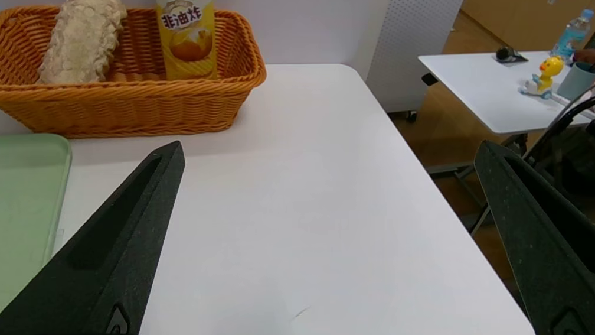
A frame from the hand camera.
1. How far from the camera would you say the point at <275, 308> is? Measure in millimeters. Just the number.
319
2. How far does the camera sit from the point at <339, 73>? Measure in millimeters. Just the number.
629
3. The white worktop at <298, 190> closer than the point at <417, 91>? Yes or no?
Yes.
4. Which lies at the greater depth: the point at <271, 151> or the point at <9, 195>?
point at <271, 151>
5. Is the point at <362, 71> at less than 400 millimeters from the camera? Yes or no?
No.
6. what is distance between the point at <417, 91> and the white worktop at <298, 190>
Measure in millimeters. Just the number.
1523
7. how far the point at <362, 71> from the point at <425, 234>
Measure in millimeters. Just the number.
380
